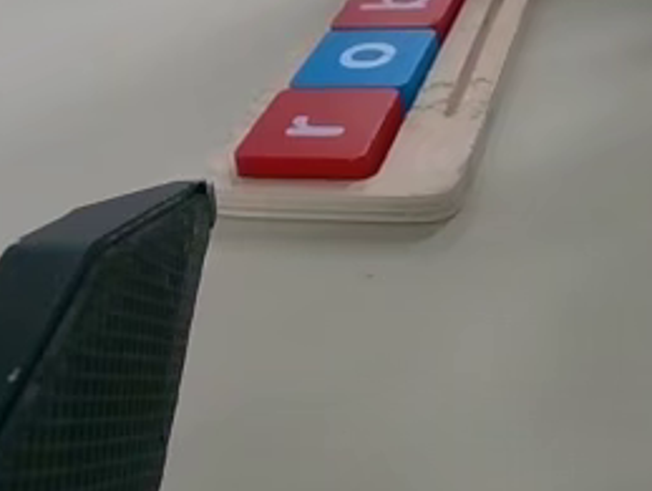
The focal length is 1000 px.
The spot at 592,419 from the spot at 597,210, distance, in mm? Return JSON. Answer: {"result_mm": 59}
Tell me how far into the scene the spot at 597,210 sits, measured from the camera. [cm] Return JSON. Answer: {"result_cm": 19.5}
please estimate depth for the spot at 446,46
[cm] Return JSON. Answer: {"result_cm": 24.9}
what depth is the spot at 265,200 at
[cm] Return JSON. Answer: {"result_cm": 21.5}
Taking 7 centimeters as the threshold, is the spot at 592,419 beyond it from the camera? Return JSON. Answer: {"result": true}
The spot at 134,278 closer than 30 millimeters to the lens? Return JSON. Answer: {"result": false}
